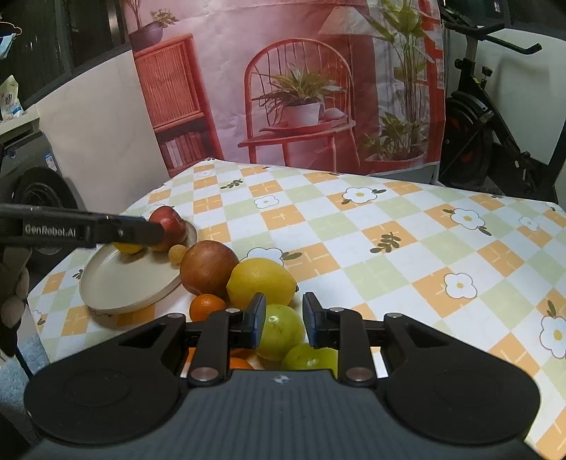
(1) I want to know how far the point at (389, 291) is from the camera.
Solution: Maybe 248mm.
(2) the depth at the point at (441, 110)?
Solution: The depth is 967mm.
(3) Kindly provide the distance between the point at (459, 98) and the point at (188, 84).
Solution: It comes to 1187mm.
(4) Less than 500mm from the camera: is that where the point at (459, 98) is? Answer yes or no.
Solution: No
(5) From this vantage point, how far off is the point at (366, 239)?
Solution: Its depth is about 321mm.
(6) The point at (188, 84) and the point at (319, 96): which of them is farther from the lens?
Solution: I think the point at (319, 96).
